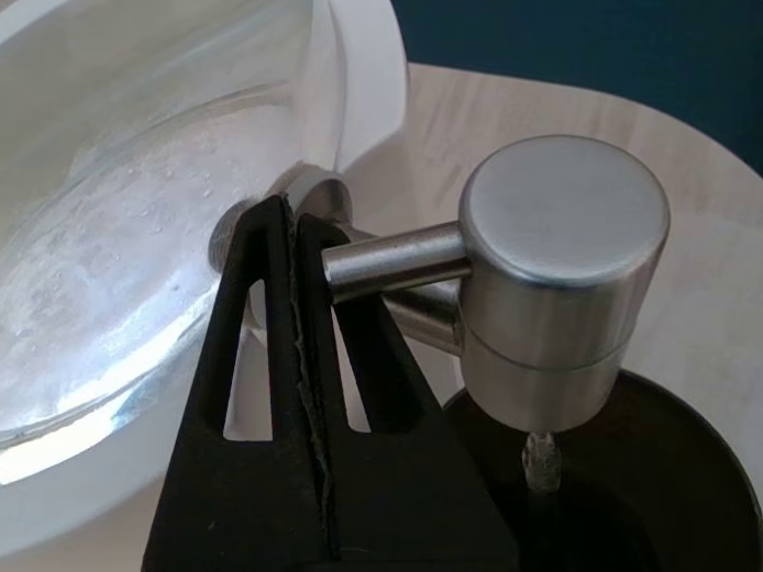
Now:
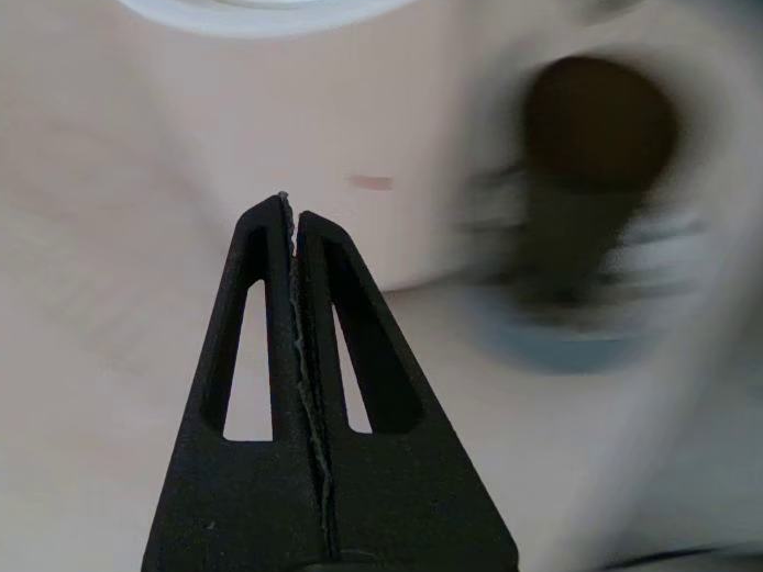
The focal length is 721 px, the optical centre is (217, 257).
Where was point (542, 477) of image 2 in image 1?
out of view
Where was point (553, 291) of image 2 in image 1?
out of view
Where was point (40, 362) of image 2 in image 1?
out of view
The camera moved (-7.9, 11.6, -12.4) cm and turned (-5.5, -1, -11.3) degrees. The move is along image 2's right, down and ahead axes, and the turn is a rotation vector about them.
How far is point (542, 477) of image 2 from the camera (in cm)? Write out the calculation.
Same point in image 1: out of view, so can't triangulate
Depth ≈ 38.4 cm
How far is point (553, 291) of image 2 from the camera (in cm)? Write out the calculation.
Same point in image 1: out of view, so can't triangulate
Depth ≈ 37.7 cm
